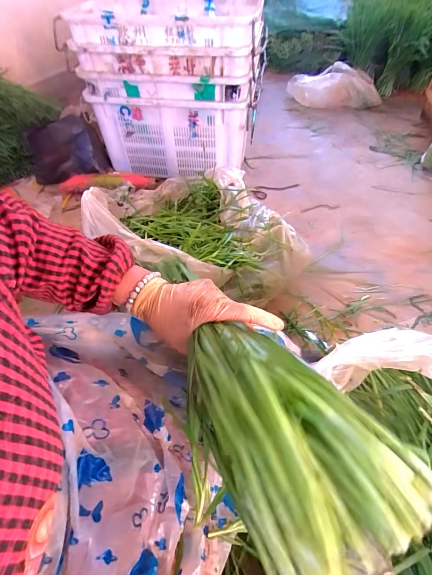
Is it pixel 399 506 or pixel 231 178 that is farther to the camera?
pixel 231 178

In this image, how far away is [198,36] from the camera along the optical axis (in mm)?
1086

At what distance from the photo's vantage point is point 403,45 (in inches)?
69.80

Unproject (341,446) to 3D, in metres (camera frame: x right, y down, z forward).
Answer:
(0.104, 0.133, 0.258)

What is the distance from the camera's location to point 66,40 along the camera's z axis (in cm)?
115.0

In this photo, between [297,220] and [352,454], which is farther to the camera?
[297,220]

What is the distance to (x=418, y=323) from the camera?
529 mm

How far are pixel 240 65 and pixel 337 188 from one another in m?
0.65

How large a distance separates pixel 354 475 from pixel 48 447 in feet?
0.77

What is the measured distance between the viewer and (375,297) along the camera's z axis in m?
1.01

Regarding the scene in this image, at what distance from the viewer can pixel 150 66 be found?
111.3 centimetres

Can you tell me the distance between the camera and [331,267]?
1.11m

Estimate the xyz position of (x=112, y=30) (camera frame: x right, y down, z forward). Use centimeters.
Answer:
(-36.5, -90.7, 109.1)

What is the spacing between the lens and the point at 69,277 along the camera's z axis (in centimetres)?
36.6

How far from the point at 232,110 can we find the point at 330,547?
50.18 inches

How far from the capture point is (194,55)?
1064mm

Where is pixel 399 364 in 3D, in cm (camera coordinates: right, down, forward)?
(30.1, 12.6, 50.7)

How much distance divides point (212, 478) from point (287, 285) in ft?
2.19

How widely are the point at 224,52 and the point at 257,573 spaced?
1.42 meters

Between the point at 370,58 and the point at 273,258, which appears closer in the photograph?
the point at 273,258

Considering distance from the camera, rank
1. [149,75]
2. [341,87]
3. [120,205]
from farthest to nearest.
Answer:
[341,87] → [149,75] → [120,205]

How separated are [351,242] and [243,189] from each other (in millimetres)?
535

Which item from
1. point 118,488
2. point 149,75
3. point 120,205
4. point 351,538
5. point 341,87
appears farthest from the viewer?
point 341,87
